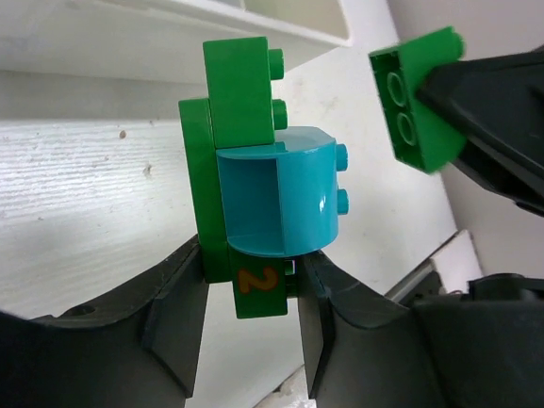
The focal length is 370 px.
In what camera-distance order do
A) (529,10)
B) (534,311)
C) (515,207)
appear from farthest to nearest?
(515,207) > (529,10) > (534,311)

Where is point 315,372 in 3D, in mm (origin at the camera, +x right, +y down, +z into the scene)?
(10, 41, 89)

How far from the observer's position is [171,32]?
0.612ft

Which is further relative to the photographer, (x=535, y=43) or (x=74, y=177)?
(x=535, y=43)

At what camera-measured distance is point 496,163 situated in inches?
6.48

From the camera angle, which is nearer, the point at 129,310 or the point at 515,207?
the point at 129,310

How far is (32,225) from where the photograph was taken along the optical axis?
19.2 cm

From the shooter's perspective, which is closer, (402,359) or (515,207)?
(402,359)

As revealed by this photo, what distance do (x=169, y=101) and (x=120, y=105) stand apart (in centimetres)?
3.8

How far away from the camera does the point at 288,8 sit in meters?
0.32

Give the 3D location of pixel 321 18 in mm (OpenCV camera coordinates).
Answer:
(41, -154, 304)

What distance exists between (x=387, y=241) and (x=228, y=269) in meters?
0.37

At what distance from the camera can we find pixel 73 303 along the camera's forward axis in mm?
197

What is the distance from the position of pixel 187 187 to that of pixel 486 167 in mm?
187

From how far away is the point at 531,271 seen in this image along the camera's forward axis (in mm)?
626

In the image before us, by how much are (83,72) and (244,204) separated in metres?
0.17

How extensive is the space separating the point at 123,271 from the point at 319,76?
0.31 metres

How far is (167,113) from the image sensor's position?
26.7cm

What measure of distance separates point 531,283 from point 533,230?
0.30 meters

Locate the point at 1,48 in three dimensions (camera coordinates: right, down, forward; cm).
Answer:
(-12.8, -7.4, 17.3)

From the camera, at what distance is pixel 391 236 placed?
46.9 centimetres

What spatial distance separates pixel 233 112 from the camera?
0.373 ft

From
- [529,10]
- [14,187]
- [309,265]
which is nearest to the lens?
[309,265]
